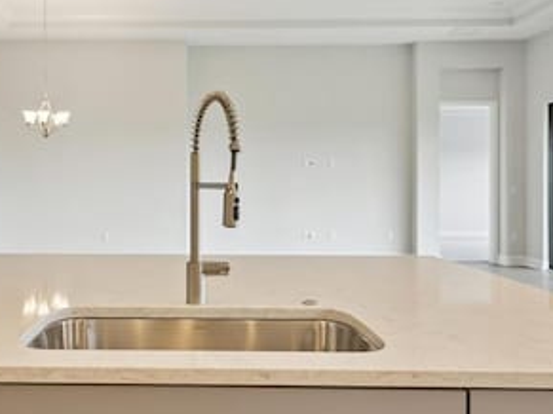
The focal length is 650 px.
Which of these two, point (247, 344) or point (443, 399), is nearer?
point (443, 399)

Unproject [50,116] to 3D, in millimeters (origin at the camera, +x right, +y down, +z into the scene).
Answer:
(-2363, -943, 6488)

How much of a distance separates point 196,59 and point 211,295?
7.22m

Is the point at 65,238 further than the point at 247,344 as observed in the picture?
Yes

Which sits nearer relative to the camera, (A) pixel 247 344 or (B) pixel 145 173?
(A) pixel 247 344

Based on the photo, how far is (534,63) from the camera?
8455 mm

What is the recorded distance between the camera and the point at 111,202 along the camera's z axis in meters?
7.82

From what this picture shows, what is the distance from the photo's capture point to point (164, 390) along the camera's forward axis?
37.6 inches

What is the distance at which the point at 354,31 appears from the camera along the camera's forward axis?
25.8 feet

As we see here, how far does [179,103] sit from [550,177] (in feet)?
15.0

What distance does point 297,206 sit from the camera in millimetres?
8667

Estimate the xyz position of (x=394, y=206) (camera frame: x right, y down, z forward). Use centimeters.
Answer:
(149, -2, 878)

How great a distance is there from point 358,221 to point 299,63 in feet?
7.25

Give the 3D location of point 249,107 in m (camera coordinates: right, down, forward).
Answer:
(-0.37, -1.31, 8.53)

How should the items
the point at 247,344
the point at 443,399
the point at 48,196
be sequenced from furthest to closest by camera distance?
the point at 48,196 > the point at 247,344 > the point at 443,399

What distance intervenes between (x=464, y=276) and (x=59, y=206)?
6610 mm

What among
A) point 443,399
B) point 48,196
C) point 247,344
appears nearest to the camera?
point 443,399

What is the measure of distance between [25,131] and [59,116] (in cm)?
145

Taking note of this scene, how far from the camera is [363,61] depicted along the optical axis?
28.5 ft

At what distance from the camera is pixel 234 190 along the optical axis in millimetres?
1517

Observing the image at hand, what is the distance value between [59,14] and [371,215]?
4649mm

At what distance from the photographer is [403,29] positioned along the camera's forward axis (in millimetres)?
7806

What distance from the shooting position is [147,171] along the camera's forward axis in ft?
25.8
